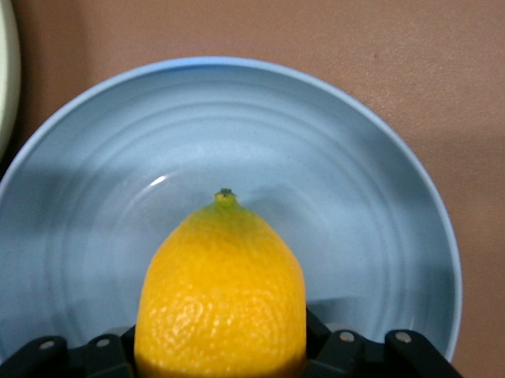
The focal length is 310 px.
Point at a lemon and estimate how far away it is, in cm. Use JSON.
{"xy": [222, 307], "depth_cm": 8.8}
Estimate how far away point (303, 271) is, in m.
0.139
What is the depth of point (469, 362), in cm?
15.3
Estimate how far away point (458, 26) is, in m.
0.131
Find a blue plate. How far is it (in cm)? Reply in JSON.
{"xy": [139, 151], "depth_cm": 13.2}
